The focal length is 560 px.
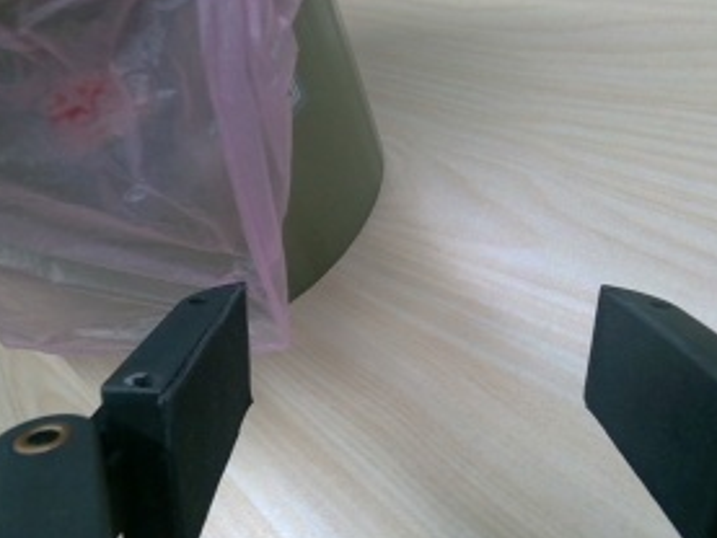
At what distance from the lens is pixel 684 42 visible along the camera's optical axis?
9.49 inches

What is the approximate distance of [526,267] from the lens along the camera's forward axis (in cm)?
19.9

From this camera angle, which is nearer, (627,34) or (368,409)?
(368,409)

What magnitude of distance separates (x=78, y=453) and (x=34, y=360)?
24.0 cm

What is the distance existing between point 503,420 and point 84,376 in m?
0.183

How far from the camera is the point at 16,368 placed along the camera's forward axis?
0.878 ft

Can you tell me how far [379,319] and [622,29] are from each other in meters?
0.181

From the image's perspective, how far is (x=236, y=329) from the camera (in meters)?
0.094

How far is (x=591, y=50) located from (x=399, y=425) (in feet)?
0.641

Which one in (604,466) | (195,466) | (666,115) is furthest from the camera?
(666,115)

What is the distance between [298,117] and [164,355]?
5.37 inches

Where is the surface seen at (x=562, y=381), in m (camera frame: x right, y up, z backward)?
(0.062, -0.034, -0.169)

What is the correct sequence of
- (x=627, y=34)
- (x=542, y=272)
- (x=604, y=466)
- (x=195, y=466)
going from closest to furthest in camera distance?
(x=195, y=466)
(x=604, y=466)
(x=542, y=272)
(x=627, y=34)

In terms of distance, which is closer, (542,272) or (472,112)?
(542,272)

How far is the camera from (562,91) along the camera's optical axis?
0.818ft

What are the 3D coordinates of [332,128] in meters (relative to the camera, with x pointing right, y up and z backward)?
(-0.010, 0.052, -0.210)

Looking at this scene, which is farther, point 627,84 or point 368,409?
point 627,84

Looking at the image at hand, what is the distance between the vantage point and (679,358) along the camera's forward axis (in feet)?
0.250

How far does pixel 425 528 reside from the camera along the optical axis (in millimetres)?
158

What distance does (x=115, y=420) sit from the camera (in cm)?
6.7

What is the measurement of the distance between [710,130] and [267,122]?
0.164 meters

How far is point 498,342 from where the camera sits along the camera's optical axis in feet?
0.608

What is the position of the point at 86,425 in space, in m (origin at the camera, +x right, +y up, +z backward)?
(-0.032, -0.019, -0.067)
